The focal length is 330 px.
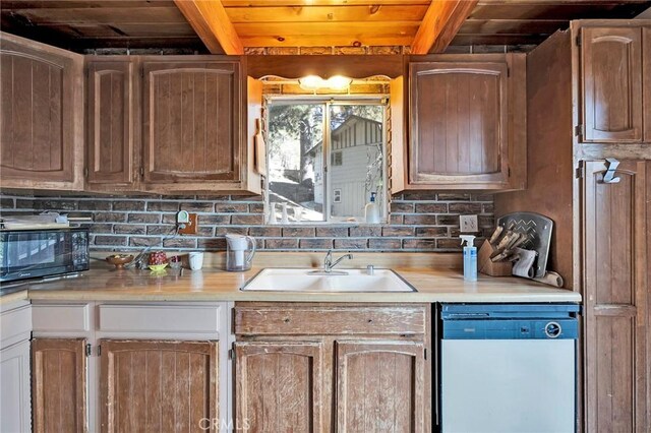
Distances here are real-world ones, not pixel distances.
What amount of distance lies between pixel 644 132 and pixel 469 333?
1.11 metres

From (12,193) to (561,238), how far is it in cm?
294

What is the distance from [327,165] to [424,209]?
669 mm

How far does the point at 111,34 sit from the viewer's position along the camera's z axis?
1.87 meters

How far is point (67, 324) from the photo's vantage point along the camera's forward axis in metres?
1.41

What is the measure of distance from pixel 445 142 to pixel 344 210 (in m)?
0.73

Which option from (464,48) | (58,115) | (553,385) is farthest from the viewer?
(464,48)

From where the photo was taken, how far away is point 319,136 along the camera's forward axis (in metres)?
2.09

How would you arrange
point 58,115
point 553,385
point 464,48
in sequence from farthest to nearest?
point 464,48
point 58,115
point 553,385

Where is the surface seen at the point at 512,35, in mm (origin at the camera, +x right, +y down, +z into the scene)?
(1061, -1032, 1859)

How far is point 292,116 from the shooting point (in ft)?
6.88

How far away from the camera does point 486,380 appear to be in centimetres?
135

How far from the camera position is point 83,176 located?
5.65 feet

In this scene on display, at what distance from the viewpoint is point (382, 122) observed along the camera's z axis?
2080 mm

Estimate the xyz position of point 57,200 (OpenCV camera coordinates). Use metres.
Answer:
(-1.68, -0.10, 2.06)

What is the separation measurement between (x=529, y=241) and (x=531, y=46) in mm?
1214

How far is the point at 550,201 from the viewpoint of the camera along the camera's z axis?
1509mm

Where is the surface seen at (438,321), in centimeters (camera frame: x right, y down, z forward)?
(48, 44, 137)

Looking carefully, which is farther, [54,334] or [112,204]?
[112,204]

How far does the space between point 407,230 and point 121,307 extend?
1.53 metres

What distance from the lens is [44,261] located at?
1.56 meters

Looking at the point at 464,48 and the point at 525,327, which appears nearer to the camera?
the point at 525,327

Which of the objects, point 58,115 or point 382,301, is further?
point 58,115
